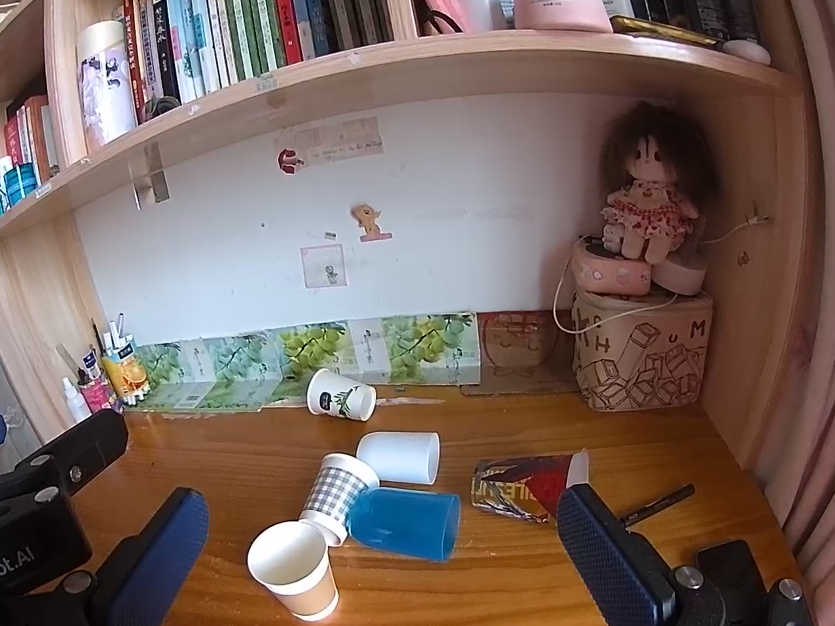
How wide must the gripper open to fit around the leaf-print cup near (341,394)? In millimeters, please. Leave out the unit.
59
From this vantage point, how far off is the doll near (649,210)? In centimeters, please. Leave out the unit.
41.2
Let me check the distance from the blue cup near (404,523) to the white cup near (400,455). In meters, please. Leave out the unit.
0.099
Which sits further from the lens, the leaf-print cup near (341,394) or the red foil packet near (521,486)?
leaf-print cup
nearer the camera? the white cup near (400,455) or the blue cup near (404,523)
blue cup
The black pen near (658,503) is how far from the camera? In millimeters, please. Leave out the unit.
360
